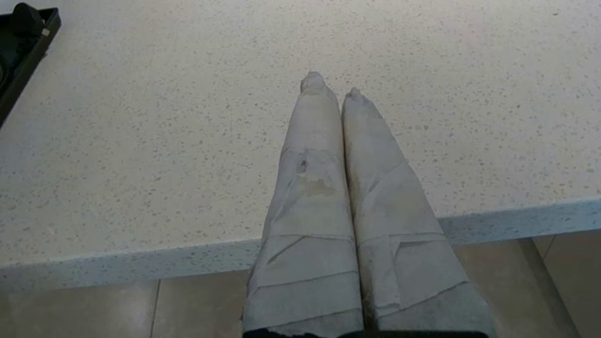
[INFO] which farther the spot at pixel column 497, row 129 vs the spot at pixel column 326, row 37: The spot at pixel column 326, row 37.
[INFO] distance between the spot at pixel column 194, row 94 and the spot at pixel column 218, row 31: 10.7cm.
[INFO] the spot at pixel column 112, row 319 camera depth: 129.1cm.
